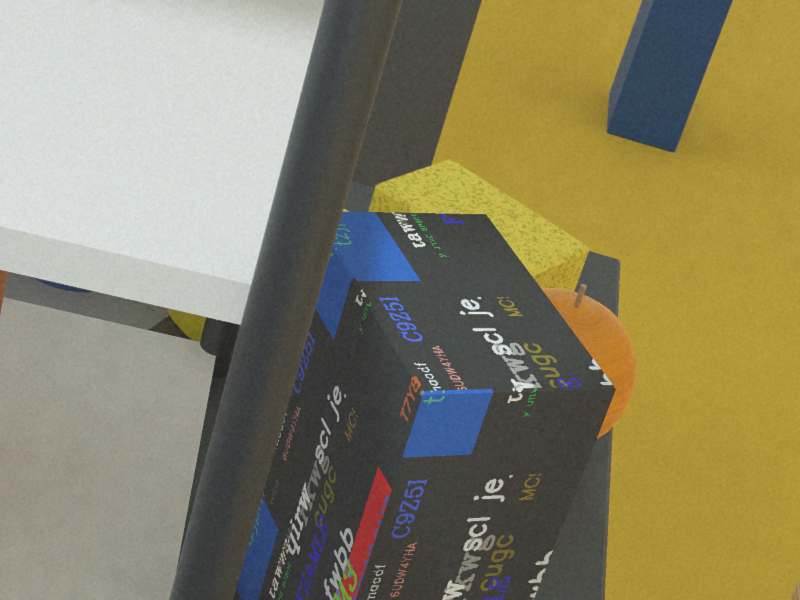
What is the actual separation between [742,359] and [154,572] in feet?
7.090

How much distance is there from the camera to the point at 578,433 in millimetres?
564

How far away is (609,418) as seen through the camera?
0.764 meters

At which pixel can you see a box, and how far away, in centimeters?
(425, 423), 53.7 centimeters

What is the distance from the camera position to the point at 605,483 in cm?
77.9

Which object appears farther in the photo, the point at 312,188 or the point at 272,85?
the point at 272,85

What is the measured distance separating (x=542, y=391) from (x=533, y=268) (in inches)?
11.36

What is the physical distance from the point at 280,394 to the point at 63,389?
1.054ft

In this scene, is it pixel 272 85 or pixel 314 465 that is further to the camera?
pixel 314 465

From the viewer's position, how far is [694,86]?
3.184m

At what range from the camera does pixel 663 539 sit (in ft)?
7.603

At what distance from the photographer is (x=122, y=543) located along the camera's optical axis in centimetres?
65.4

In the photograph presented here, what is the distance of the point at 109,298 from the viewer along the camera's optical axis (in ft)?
2.613

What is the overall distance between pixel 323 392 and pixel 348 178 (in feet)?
0.690

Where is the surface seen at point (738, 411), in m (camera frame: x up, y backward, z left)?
(-0.153, -2.609, -0.463)

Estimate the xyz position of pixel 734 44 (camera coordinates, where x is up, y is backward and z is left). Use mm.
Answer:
(502, -3749, -658)

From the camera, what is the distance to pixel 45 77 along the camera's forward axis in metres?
0.459

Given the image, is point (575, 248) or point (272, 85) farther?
point (575, 248)
